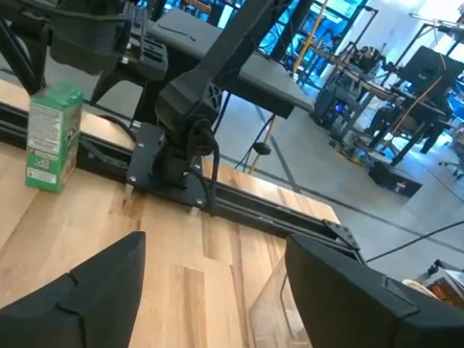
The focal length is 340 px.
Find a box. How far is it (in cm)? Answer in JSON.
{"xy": [58, 102], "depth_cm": 37.7}
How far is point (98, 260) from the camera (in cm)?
8.2
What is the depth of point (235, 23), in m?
0.441
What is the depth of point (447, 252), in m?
3.166
